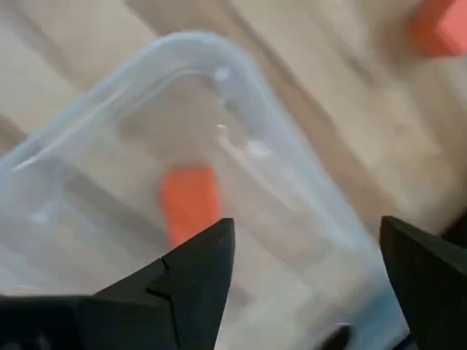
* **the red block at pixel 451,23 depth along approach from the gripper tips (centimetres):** 12
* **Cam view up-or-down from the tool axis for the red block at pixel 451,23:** up
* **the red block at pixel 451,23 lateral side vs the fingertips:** right
